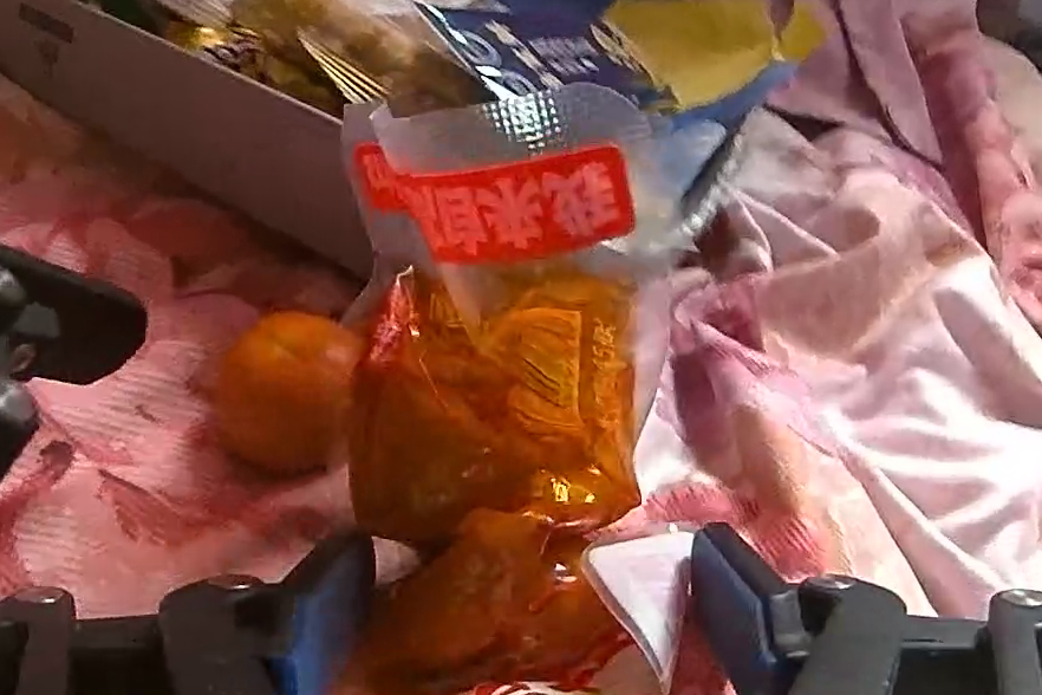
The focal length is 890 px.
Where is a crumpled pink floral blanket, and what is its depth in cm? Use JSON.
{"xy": [936, 370], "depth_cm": 26.8}
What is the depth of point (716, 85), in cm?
35.3
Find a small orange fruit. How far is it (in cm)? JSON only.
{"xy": [286, 390], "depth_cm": 16.6}
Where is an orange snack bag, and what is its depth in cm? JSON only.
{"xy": [494, 393], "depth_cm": 13.6}
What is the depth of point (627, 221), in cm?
13.0
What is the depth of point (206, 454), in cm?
17.1
